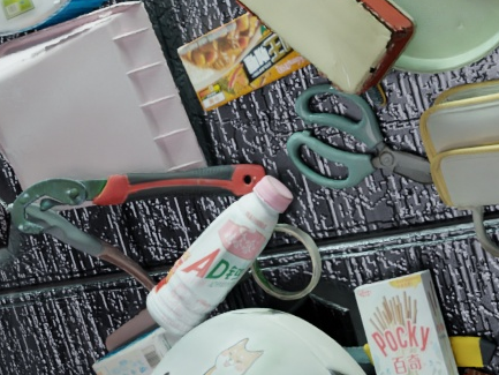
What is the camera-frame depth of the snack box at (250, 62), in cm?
111.4
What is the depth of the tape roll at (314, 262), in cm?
117.1
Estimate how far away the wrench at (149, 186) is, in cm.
114.2
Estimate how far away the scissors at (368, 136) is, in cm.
108.9
